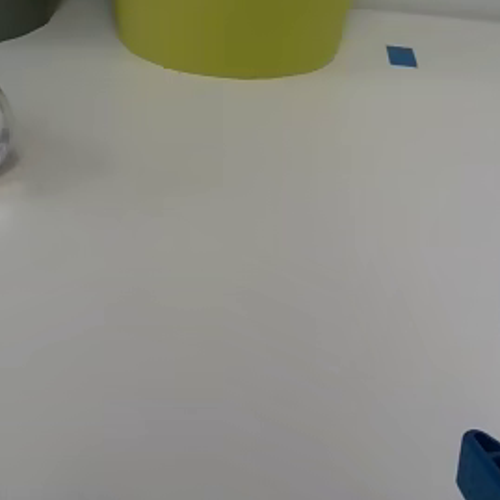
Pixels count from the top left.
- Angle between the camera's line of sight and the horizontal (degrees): 35
